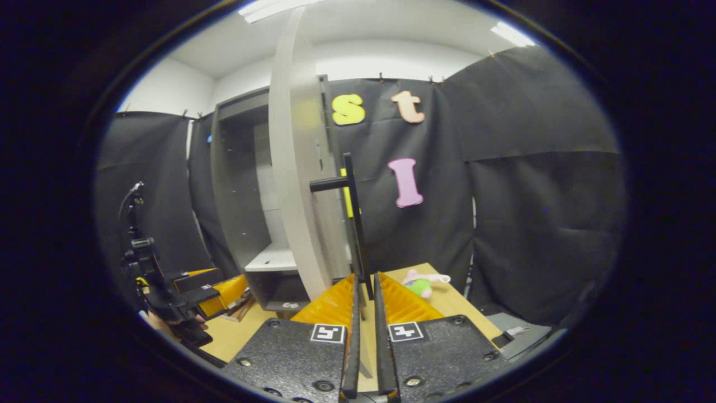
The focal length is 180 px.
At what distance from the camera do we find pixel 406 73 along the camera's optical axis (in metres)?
0.828

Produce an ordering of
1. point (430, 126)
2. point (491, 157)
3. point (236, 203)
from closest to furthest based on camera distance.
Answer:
1. point (236, 203)
2. point (491, 157)
3. point (430, 126)

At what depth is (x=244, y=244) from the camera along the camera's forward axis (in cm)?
51.4

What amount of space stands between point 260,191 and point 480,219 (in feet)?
3.731

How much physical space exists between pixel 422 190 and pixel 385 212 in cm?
23.5

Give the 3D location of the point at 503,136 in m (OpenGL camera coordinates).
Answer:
(0.667, 0.360, -0.574)

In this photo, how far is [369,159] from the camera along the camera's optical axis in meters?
0.909

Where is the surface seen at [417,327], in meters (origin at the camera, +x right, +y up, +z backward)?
(0.027, -0.066, -0.064)

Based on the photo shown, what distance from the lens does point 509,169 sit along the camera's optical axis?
607 millimetres

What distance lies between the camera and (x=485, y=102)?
0.583 meters

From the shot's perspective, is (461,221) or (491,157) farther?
(461,221)

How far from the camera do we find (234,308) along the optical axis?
0.511m

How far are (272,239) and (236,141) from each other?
500mm

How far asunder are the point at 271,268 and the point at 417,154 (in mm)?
883

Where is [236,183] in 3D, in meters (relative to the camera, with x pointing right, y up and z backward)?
(-0.434, 0.089, -0.525)

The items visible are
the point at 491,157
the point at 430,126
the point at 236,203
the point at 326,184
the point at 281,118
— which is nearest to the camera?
the point at 281,118

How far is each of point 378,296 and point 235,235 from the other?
1.823 feet

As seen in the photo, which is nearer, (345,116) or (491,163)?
(491,163)

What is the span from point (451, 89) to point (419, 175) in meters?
0.657

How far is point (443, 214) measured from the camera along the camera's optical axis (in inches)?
36.05

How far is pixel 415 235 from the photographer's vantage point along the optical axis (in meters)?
0.945

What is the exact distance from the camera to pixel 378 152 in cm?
89.9

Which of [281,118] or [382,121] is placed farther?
[382,121]
